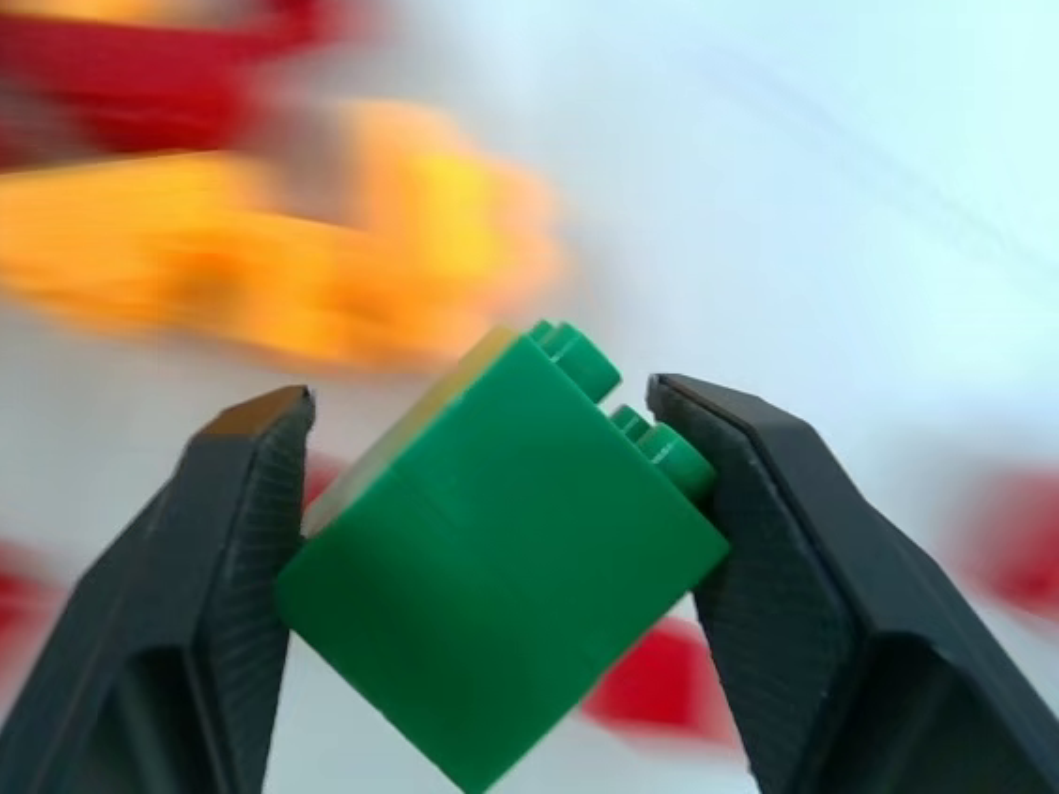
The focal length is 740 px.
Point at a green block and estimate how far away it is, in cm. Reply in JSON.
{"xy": [515, 532], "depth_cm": 7.9}
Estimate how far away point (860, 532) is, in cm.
6.5
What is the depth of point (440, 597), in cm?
7.9
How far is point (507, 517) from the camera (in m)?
0.08
